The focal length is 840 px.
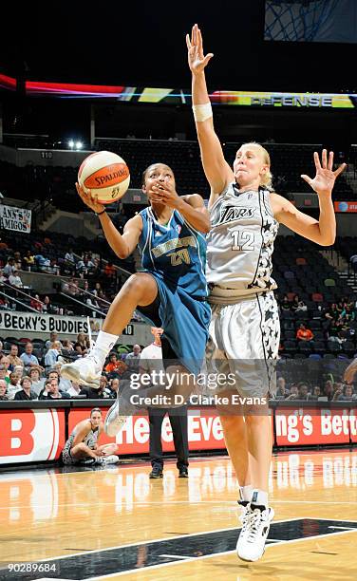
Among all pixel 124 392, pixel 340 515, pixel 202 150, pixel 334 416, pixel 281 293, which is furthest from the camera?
pixel 281 293

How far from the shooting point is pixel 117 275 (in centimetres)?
2314

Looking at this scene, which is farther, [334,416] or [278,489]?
[334,416]

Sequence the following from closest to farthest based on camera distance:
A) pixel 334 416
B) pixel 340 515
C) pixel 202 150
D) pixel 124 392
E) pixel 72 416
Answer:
pixel 202 150
pixel 340 515
pixel 124 392
pixel 72 416
pixel 334 416

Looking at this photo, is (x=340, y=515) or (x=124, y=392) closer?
(x=340, y=515)

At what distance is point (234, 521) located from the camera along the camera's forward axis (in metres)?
6.09

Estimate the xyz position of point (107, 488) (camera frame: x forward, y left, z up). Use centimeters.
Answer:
(865, 73, -205)

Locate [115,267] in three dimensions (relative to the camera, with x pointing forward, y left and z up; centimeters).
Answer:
(2358, 178, 66)

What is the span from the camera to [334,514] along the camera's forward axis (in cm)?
641

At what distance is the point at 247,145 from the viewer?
491 cm

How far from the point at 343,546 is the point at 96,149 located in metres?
24.1

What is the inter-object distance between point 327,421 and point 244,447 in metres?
11.1

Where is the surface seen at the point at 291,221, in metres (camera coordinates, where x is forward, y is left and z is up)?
(4.92, -0.66, 0.41)

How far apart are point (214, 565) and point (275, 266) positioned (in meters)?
21.6

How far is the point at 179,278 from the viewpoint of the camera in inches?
213

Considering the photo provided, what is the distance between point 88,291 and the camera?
20953 mm

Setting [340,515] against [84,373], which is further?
[340,515]

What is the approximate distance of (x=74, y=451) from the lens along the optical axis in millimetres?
11250

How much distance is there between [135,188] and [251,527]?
24.2 metres

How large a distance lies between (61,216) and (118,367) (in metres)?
11.4

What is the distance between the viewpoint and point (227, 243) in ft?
15.6

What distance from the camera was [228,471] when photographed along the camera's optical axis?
10.7 meters

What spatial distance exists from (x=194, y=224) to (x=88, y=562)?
1934 millimetres
